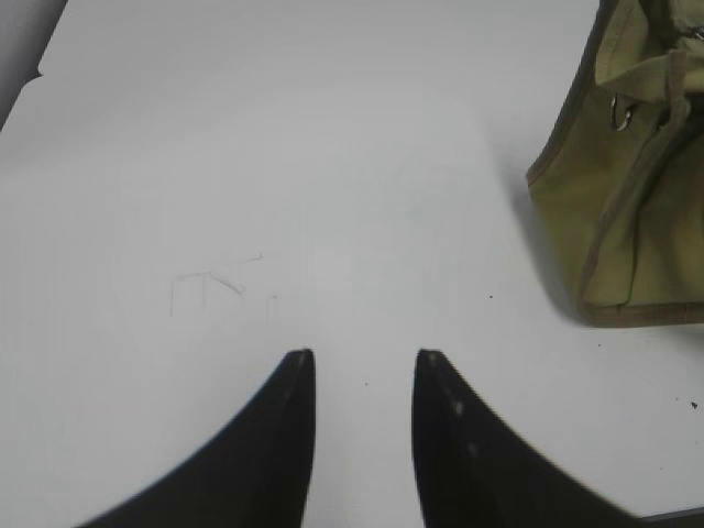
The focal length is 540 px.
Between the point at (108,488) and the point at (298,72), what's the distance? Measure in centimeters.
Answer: 48.2
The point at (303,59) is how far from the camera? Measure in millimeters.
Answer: 663
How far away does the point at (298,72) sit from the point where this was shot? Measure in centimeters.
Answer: 64.6
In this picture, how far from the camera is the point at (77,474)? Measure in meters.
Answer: 0.332
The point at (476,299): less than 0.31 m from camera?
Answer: No
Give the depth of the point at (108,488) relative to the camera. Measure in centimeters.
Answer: 32.7
